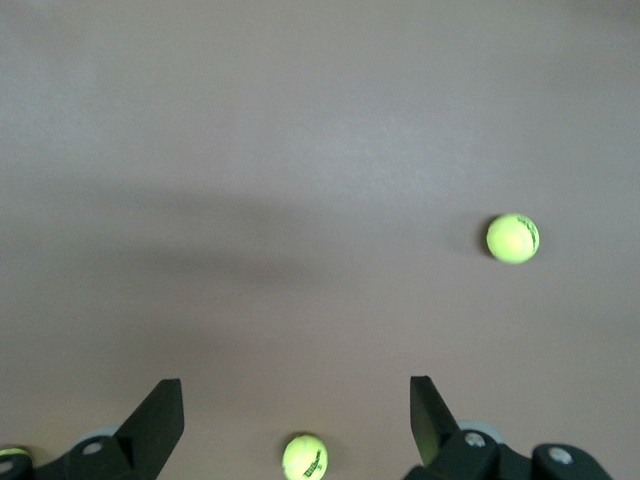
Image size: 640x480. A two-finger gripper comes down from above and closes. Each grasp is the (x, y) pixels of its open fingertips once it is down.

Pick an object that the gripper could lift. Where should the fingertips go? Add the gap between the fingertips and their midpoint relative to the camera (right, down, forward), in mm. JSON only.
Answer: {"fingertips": [[498, 266], [521, 209]], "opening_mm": 85, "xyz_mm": [264, -5, 543]}

